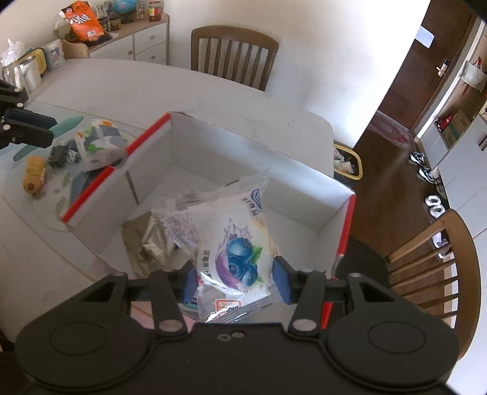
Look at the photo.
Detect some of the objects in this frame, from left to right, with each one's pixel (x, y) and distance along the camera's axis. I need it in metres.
white plastic snack package: [101, 145], 0.326 m
white drawer cabinet: [122, 49], 0.792 m
white drawer cabinet: [145, 39], 0.898 m
white drawer cabinet: [156, 54], 1.057 m
white plastic snack package: [224, 231], 0.127 m
wooden chair: [236, 37], 0.910 m
white open box: [308, 212], 0.323 m
yellow trash bin: [349, 155], 1.250 m
shoe: [418, 157], 1.854 m
shoe: [425, 172], 1.744 m

